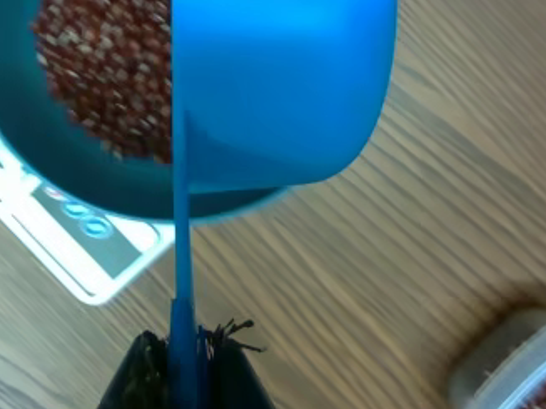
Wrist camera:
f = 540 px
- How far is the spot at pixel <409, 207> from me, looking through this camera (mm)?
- 326 mm
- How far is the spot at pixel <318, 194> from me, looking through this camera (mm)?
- 318 mm
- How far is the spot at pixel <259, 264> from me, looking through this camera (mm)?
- 320 mm
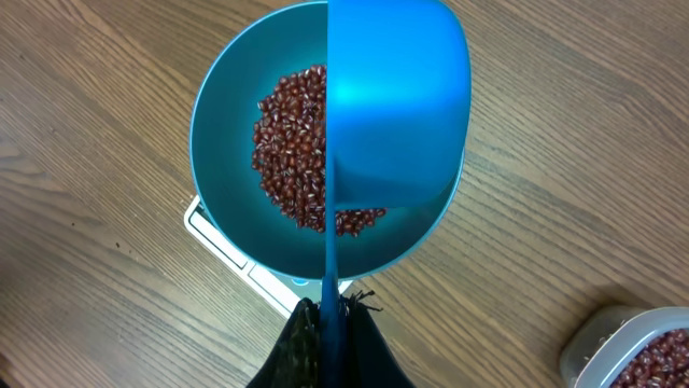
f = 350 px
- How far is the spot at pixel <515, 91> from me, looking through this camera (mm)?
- 287 mm
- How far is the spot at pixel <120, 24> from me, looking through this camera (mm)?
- 336 mm
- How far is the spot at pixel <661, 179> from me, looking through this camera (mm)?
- 273 mm
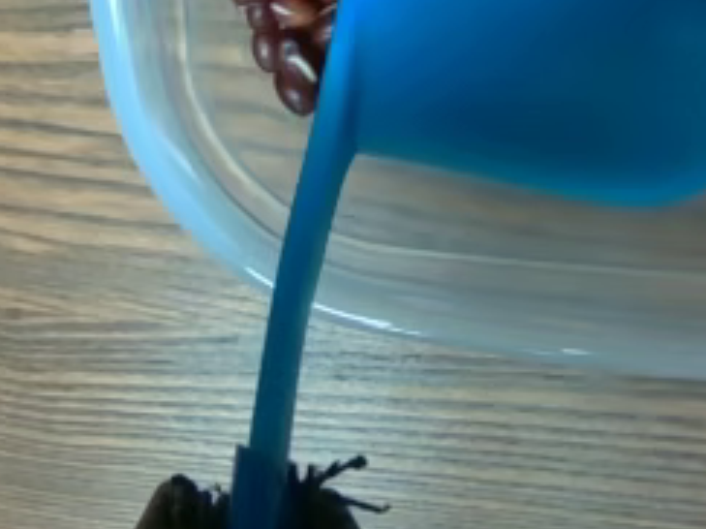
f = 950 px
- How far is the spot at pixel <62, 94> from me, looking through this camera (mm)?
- 202 mm
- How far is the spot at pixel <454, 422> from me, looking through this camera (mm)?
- 229 mm
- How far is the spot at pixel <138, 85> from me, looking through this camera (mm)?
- 119 mm
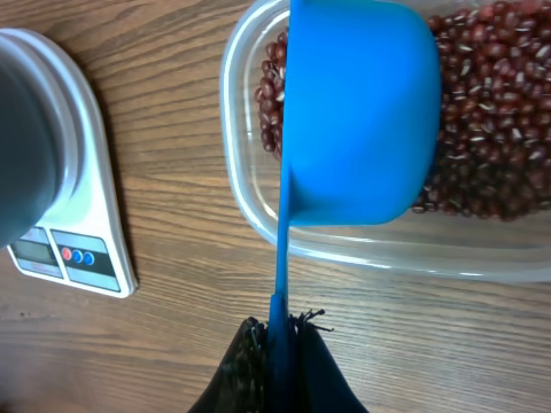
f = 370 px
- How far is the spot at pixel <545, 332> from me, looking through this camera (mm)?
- 202 mm
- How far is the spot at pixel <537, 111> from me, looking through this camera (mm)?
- 145 mm
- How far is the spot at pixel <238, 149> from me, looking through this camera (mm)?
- 170 mm
